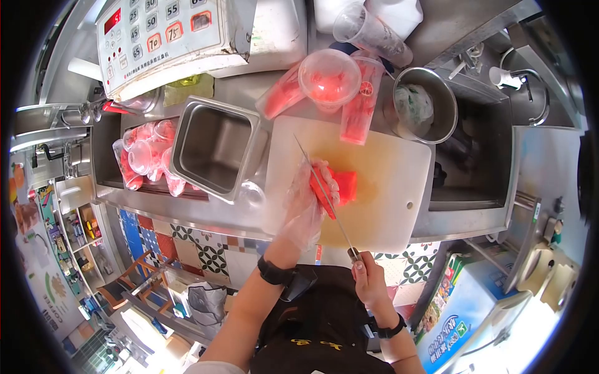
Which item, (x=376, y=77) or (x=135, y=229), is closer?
(x=376, y=77)

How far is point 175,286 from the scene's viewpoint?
55.80 inches

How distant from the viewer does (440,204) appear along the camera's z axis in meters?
0.425

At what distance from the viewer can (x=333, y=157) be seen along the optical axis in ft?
1.333

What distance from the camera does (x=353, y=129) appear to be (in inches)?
13.94

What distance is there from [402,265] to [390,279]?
0.545 feet

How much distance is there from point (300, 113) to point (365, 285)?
16.44 inches

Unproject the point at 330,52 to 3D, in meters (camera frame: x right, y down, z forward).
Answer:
(0.036, -0.163, 0.203)

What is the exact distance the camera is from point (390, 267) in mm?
1380

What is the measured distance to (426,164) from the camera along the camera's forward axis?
400 mm

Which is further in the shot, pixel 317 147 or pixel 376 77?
pixel 317 147

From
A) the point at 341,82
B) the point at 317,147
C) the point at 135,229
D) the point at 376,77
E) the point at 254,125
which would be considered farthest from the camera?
the point at 135,229

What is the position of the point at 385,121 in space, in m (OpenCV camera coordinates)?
(0.198, -0.140, 0.410)

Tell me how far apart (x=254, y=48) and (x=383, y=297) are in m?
0.512

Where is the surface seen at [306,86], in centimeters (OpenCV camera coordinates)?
(0.5, -12.3, 23.1)

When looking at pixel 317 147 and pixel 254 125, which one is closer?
pixel 254 125

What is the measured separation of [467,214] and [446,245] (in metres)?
1.230

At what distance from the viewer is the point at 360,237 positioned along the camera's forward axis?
435 mm

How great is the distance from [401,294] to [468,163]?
1484 mm

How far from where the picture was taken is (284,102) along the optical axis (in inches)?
14.67

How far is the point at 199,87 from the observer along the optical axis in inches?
16.83

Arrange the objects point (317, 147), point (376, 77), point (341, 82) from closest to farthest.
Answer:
point (341, 82) → point (376, 77) → point (317, 147)

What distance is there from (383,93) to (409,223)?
32.7 cm
